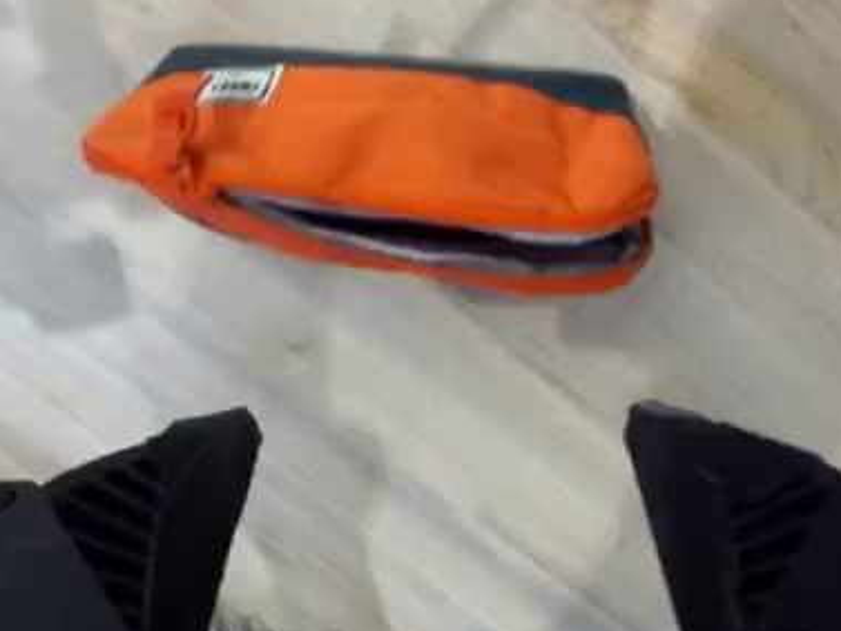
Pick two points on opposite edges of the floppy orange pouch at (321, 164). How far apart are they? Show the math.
Real size ≈ 22.0 cm
Edge pixels: (83, 145), (657, 191)
Apparent size = √((657 − 83)² + (191 − 145)²) = 576 px
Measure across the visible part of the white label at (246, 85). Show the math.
Real size ≈ 2.9 cm
Edge pixels: (201, 89), (274, 84)
Apparent size = √((274 − 201)² + (89 − 84)²) = 73 px
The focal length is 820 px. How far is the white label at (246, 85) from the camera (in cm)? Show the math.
Depth = focal length × real size ÷ apparent size = 820 × 2.9 ÷ 73 = 32.6 cm
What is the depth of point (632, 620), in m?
0.457
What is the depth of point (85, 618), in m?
0.115
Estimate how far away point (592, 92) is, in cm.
32.4
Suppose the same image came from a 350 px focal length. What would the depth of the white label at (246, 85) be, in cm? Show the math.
Depth = focal length × real size ÷ apparent size = 350 × 2.9 ÷ 73 = 13.9 cm
